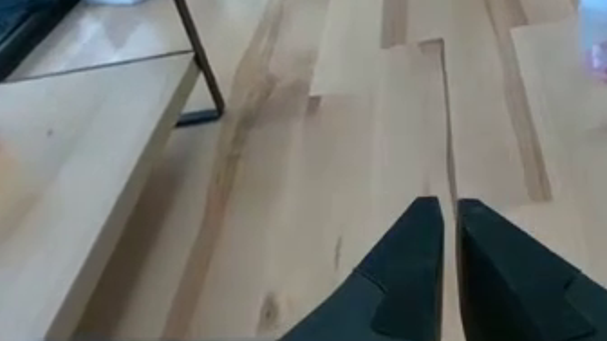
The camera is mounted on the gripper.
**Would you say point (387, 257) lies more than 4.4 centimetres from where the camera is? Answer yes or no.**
Yes

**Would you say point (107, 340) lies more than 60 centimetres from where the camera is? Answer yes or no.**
No

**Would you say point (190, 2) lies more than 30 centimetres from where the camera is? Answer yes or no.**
Yes

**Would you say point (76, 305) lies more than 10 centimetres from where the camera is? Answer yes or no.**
Yes

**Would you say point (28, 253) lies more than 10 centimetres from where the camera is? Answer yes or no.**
Yes

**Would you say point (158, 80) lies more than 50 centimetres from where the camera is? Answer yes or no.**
No

